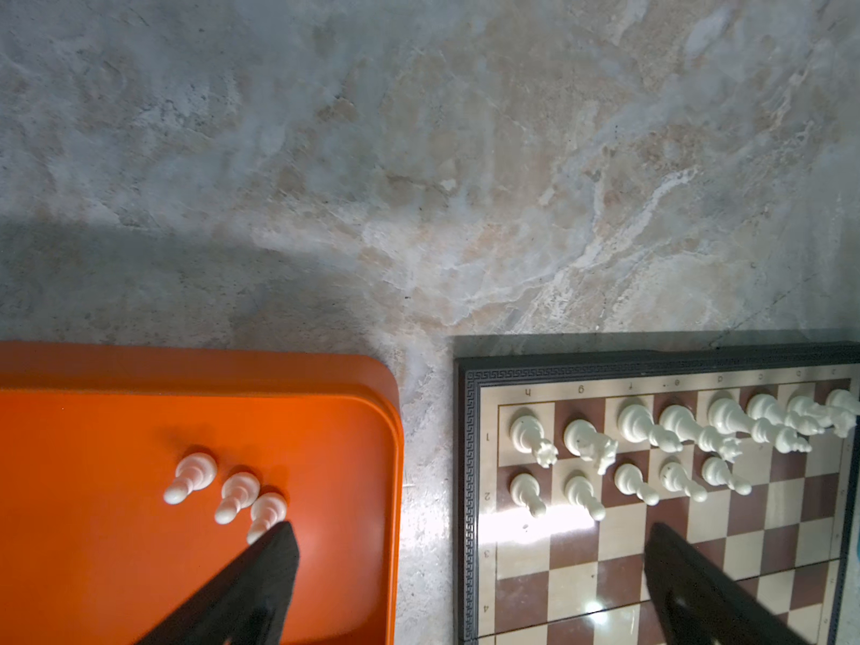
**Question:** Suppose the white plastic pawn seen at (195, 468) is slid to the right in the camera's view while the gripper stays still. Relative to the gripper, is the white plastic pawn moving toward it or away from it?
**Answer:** toward it

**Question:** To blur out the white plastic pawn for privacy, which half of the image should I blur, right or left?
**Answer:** left

